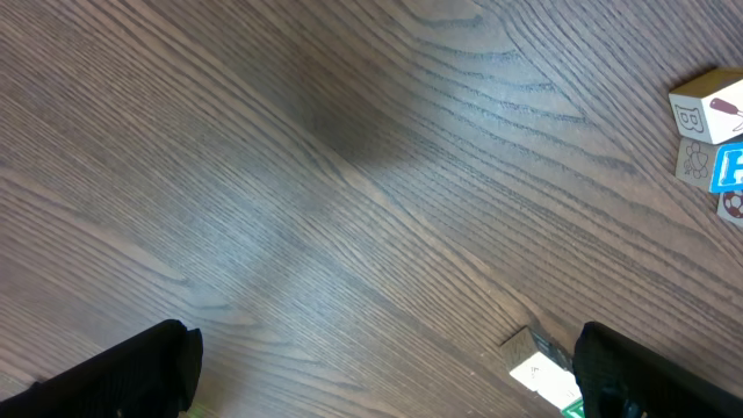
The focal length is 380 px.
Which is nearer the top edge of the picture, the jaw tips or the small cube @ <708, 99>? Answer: the small cube @ <708, 99>
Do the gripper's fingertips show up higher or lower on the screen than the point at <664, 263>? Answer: lower
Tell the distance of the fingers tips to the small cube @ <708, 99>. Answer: 236 millimetres
